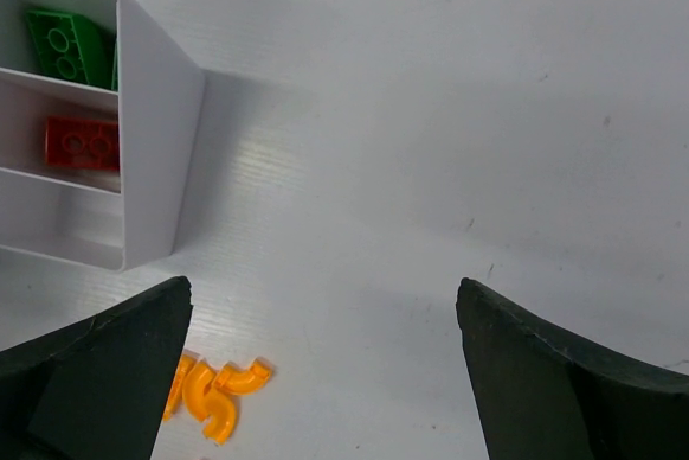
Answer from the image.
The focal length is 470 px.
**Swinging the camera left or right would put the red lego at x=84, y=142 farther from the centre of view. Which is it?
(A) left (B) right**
B

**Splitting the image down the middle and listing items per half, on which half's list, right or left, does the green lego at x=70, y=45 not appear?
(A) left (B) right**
B

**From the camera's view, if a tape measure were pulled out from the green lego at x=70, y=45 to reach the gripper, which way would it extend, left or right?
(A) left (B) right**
B

